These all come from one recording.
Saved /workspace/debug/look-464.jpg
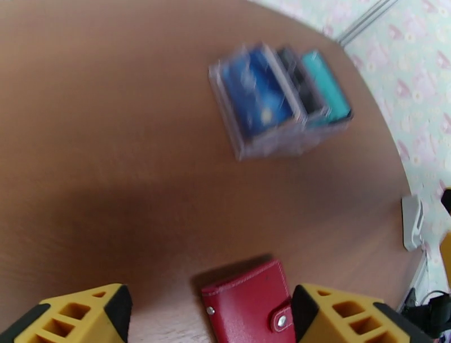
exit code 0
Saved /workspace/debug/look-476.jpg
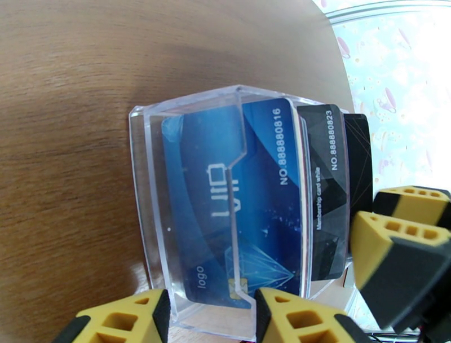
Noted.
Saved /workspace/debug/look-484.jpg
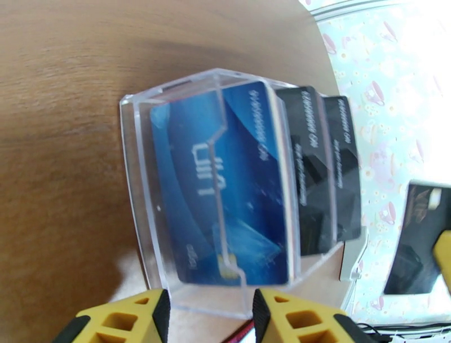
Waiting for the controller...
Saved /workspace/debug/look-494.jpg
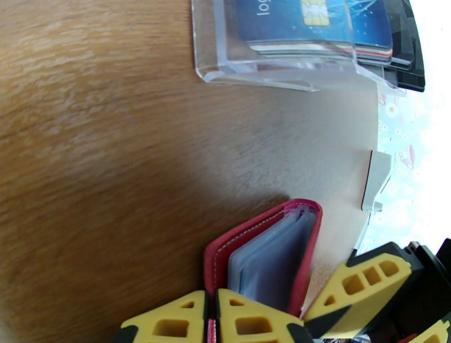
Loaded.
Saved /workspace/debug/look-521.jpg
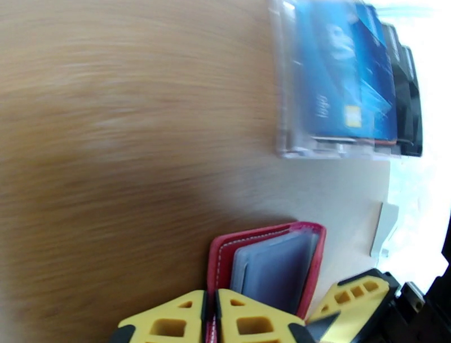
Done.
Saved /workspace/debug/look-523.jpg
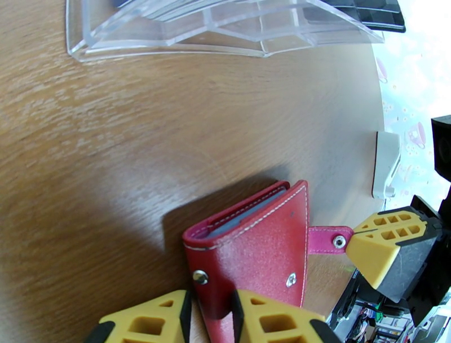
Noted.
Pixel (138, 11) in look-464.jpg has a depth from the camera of 22.6 cm.
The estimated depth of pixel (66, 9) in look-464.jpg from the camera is 18.0 cm.
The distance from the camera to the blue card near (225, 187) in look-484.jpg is 9.1 cm.
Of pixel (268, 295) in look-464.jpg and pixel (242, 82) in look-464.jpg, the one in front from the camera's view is pixel (268, 295) in look-464.jpg.
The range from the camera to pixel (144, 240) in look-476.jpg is 9.8 cm.
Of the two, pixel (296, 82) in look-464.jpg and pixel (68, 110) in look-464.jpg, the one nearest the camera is pixel (68, 110) in look-464.jpg.
